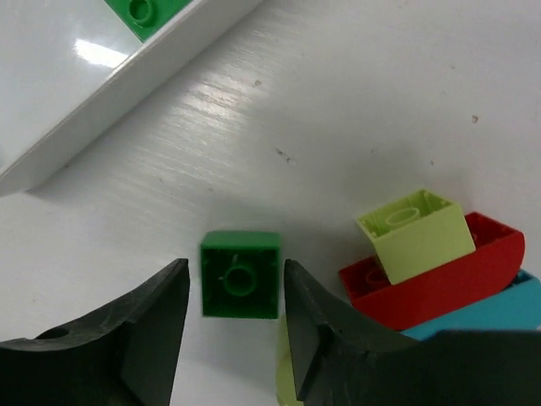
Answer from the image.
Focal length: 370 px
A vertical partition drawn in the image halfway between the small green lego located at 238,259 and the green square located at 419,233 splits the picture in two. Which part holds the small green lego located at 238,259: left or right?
left
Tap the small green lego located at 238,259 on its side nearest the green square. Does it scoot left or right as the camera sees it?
left
